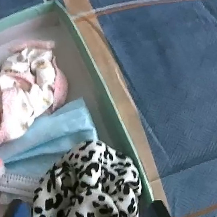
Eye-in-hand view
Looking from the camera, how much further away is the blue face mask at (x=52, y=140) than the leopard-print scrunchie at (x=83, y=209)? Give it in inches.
1.9
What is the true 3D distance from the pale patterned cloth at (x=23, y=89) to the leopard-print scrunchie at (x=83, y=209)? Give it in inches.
3.7
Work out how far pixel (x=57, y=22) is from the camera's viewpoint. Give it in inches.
8.8
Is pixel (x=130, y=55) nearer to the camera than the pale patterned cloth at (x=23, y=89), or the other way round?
pale patterned cloth at (x=23, y=89)
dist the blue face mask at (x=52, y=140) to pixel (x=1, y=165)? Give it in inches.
1.5
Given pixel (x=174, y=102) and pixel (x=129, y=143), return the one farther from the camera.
pixel (x=174, y=102)
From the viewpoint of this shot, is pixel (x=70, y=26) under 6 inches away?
Nope.
